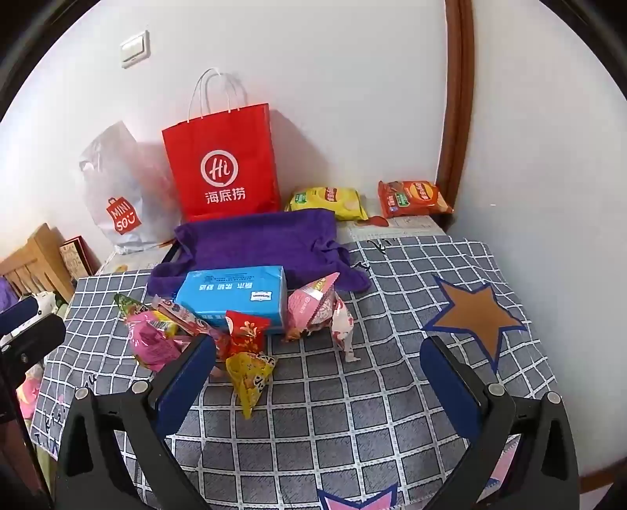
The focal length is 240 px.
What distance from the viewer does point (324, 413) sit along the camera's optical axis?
8.90 inches

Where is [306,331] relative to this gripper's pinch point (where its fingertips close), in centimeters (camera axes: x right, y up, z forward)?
(-1.6, -4.6, 17.0)

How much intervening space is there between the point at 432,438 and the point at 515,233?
1.465 feet

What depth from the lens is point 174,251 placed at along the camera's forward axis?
443mm

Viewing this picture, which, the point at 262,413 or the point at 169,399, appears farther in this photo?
the point at 262,413

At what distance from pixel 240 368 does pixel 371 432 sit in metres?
0.155

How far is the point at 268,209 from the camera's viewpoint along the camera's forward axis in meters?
0.522

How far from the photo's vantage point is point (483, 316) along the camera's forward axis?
0.999 feet

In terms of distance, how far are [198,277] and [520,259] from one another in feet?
2.015

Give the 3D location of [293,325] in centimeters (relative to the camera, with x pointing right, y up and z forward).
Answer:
(-3.1, -7.4, 29.8)

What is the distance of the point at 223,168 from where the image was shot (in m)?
0.451

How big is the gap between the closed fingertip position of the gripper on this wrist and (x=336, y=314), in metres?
0.151

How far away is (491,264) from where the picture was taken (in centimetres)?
43.1

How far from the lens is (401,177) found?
0.618 m

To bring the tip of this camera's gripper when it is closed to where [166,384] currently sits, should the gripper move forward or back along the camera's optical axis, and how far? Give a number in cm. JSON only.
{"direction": "back", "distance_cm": 6.4}

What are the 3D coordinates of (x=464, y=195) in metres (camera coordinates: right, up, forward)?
(0.404, 0.197, 0.560)

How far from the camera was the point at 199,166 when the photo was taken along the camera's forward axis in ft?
1.445

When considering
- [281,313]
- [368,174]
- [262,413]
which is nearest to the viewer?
[262,413]

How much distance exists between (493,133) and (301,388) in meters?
0.626

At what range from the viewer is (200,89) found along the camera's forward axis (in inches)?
15.55

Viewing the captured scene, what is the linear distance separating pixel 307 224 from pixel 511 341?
0.447 metres

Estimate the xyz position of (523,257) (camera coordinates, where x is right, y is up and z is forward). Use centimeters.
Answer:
(43.4, 2.1, 37.3)

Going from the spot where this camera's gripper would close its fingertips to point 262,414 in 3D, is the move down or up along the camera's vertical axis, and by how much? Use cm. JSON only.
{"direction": "down", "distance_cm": 12.3}

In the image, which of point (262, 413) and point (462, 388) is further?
point (262, 413)

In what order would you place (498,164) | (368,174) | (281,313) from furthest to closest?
(368,174) → (498,164) → (281,313)

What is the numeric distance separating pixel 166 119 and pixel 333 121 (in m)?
0.415

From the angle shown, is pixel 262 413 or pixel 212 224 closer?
pixel 262 413
